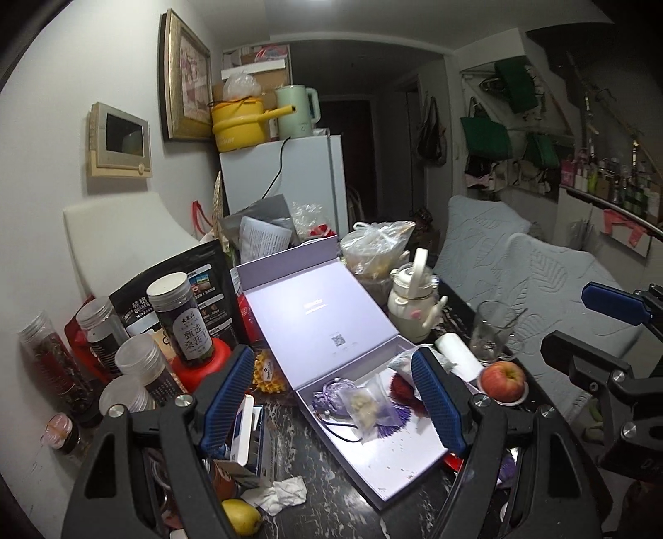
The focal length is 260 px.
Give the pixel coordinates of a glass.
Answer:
(491,332)

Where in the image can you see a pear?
(240, 516)

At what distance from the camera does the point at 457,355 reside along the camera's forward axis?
0.43m

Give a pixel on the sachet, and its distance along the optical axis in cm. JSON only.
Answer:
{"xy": [332, 400], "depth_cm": 37.2}

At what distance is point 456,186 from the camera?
1.75 meters

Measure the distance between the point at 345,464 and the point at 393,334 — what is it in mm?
254

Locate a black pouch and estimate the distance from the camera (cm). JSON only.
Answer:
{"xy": [225, 298], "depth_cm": 41.0}

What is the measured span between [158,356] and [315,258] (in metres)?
0.38

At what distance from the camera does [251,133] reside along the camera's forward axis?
850mm

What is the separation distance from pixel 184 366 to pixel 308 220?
1.956 ft

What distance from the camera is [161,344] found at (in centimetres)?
32.8

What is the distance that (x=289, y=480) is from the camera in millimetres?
266

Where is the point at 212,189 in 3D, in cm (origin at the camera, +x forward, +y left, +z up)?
(100.5, 53.0, 41.0)

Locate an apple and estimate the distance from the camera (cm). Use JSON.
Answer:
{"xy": [502, 379], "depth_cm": 29.9}

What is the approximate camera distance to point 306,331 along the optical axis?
443mm

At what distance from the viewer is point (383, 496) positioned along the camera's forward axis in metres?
0.25

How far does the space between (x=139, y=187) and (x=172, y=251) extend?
185mm

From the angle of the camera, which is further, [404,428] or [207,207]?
[207,207]

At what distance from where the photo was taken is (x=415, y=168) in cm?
277.3

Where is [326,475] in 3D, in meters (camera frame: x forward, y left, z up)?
(0.288, 0.005, -0.280)

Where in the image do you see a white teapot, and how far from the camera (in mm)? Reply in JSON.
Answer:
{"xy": [414, 307], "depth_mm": 458}

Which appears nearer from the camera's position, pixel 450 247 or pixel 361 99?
pixel 450 247
